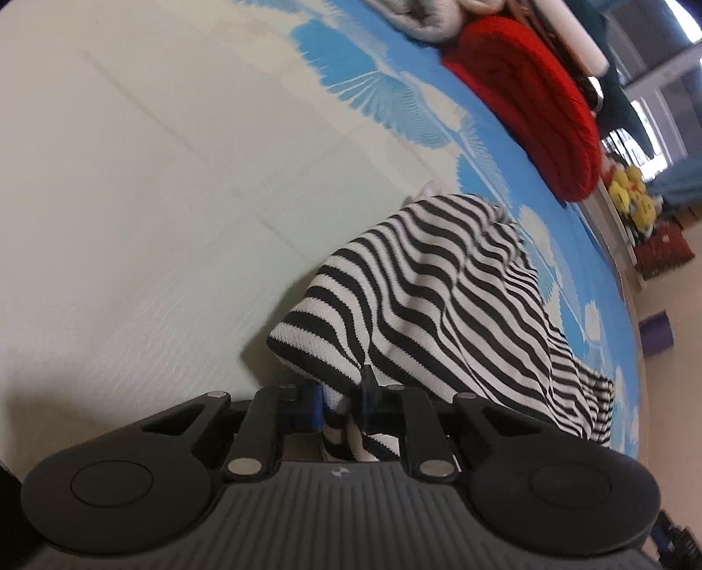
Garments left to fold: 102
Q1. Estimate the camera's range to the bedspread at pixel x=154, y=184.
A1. Roughly 16.4 centimeters.

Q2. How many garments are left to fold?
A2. There are 102 garments left to fold.

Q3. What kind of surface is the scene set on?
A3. The scene is set on what looks like a bed with a pale cover that has a blue patterned border.

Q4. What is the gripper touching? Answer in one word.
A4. Fabric

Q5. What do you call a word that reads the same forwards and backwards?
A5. A palindrome

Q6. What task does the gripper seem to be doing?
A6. It seems to be picking up or folding a piece of fabric.

